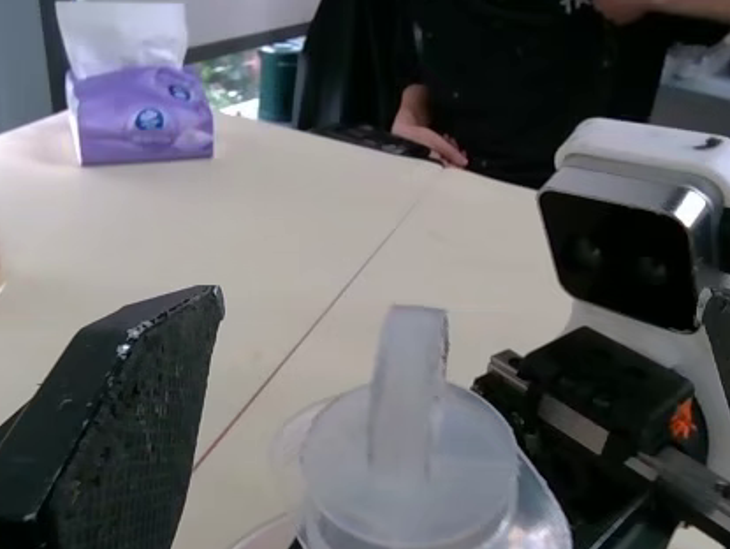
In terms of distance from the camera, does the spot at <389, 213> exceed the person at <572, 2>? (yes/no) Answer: no
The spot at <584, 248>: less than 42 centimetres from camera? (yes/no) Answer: yes
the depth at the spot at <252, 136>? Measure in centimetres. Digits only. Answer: 69.7
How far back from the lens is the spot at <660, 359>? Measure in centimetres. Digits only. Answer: 18.5
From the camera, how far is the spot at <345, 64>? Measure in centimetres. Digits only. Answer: 121.2
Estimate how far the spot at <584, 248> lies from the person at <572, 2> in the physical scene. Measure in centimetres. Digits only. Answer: 85.2
